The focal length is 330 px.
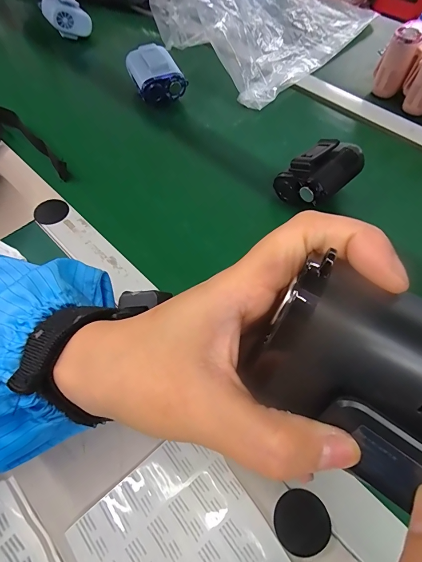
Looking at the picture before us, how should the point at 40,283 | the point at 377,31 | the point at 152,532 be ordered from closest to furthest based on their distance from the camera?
the point at 40,283 → the point at 152,532 → the point at 377,31

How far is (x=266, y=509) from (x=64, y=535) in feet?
0.45

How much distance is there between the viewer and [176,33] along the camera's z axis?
1.877 ft

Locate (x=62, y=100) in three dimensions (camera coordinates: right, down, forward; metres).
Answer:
(-0.481, -0.585, 1.061)

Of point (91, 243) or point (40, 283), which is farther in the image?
point (91, 243)

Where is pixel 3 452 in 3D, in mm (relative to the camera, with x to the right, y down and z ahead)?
(-108, 89, 170)

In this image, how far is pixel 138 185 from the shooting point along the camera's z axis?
79.2 centimetres

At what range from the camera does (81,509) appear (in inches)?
9.00

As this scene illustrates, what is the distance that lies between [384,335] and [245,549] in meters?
0.20

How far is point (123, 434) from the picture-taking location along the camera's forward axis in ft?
0.83

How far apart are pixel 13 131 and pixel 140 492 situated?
493 mm

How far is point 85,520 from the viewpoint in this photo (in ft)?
0.73

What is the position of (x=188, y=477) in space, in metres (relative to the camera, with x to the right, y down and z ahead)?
(-0.016, 0.141, 0.234)

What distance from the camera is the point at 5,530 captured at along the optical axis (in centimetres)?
21.4

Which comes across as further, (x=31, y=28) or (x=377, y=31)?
(x=31, y=28)

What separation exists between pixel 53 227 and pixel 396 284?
363mm

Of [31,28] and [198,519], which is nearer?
[198,519]

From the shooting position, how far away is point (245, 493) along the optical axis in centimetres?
22.6

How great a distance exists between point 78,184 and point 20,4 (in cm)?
61.4

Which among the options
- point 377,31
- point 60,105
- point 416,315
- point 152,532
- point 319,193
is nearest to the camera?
point 416,315

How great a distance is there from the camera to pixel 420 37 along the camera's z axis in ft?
1.54

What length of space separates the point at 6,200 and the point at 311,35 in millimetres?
607

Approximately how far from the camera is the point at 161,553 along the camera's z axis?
0.21 metres
